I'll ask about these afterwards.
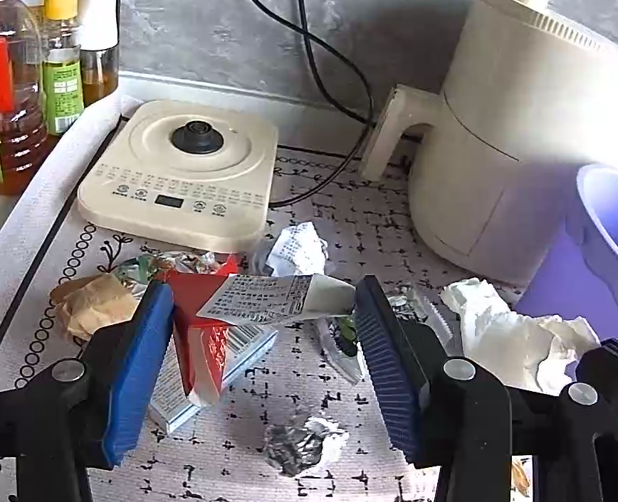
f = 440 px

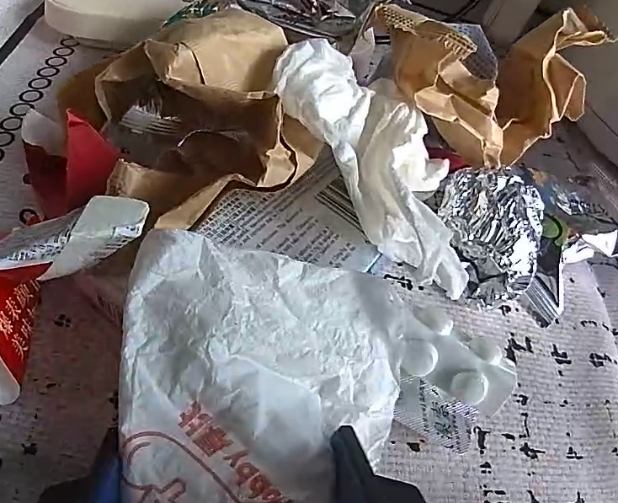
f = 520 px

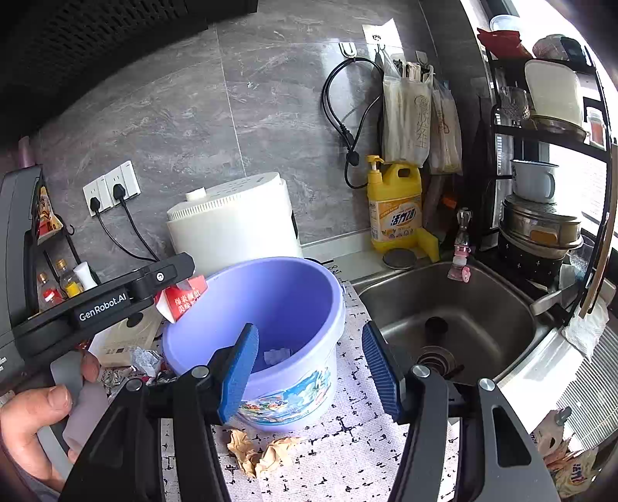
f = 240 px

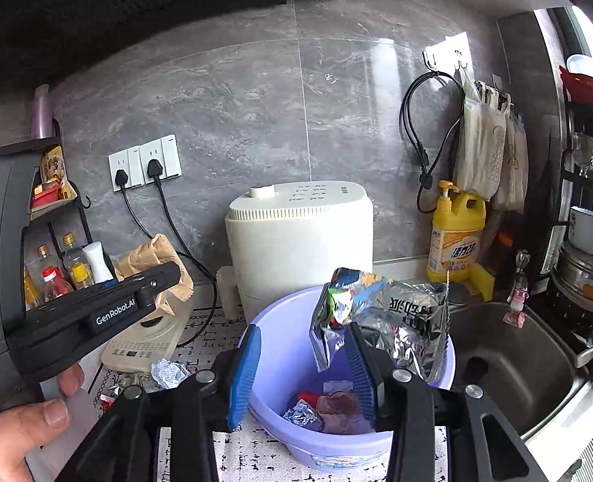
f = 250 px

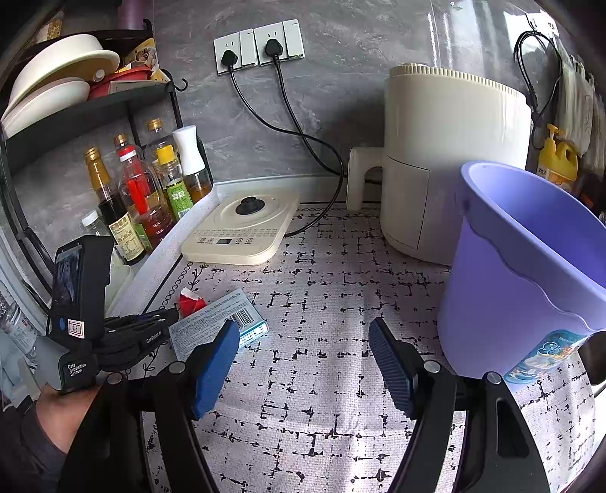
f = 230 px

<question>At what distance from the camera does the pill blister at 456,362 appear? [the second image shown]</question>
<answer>It's roughly 14.1 centimeters from the lens.</answer>
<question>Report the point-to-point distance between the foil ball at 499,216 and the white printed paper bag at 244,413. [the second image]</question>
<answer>Roughly 10.8 centimeters in a straight line.</answer>
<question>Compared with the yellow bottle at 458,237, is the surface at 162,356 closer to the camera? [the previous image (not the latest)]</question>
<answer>Yes</answer>
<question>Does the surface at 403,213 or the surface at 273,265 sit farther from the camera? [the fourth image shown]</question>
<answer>The surface at 403,213, I'd say.</answer>
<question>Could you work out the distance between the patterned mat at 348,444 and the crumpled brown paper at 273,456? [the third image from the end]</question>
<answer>About 9.0 centimeters.</answer>
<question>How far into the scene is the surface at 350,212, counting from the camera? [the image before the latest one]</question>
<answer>28.3 centimeters.</answer>
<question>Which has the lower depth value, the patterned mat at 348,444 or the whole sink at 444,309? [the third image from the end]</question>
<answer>The patterned mat is nearer.</answer>
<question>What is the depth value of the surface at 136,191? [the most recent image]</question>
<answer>The depth is 31.2 centimeters.</answer>
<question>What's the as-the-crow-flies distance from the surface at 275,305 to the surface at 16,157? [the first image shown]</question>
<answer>approx 34.3 centimeters</answer>
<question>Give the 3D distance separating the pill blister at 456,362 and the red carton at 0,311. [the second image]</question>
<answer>Close to 12.5 centimeters.</answer>
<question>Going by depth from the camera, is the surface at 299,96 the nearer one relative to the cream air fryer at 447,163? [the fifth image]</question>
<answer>No</answer>
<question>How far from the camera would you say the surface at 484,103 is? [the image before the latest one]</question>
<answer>Roughly 37.9 centimeters.</answer>
